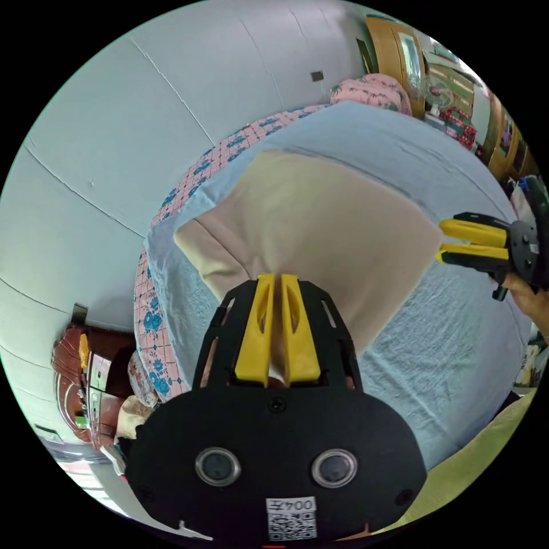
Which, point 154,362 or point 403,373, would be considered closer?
point 403,373

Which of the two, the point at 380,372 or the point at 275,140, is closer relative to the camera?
the point at 380,372

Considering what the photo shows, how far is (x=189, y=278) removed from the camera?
0.37 meters

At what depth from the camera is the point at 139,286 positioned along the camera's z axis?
45.3 centimetres

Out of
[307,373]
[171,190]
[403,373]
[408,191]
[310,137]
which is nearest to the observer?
[307,373]

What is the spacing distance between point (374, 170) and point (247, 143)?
53.2 cm

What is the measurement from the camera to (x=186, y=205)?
490 mm

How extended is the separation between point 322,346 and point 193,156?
96.5 cm

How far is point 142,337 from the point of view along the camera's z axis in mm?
377

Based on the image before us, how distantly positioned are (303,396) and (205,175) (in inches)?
29.08

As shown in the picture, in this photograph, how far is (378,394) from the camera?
0.594 ft

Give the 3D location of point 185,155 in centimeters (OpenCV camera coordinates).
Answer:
(-45.4, -61.2, 58.7)

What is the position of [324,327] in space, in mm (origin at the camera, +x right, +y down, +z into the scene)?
(25, 25, 80)

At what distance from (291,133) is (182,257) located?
583 millimetres

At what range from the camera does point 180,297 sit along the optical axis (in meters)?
0.35

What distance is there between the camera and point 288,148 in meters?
0.42

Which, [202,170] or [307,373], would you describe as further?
[202,170]

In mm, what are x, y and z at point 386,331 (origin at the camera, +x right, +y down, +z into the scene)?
(171, 82, 210)

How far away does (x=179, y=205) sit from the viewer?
520 millimetres

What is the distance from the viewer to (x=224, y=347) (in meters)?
0.07

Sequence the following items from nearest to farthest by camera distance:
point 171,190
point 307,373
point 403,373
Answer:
point 307,373 → point 403,373 → point 171,190

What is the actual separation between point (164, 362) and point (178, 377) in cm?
6.4

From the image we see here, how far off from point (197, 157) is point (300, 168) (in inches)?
28.12
